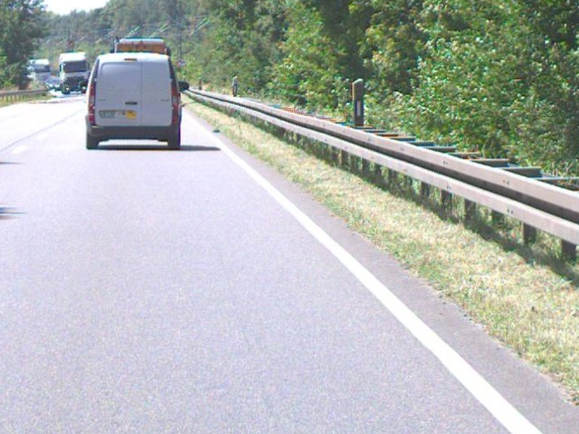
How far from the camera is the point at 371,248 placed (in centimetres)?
2437

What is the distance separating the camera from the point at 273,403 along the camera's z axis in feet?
44.2

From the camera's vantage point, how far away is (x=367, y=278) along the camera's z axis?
2106 cm

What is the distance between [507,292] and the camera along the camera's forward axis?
1893 cm

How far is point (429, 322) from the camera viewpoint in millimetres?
17541

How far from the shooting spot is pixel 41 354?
15523mm

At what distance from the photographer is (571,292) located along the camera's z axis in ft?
60.8

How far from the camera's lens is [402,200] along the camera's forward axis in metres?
30.5

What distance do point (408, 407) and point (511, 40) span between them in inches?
1314

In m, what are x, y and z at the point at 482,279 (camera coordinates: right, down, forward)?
(1.27, 0.41, 19.76)

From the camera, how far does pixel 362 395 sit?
13.8m

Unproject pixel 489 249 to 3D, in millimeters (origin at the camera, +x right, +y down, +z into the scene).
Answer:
(1521, 246, 22883)

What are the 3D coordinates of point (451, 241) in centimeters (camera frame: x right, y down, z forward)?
(128, 20, 2380)
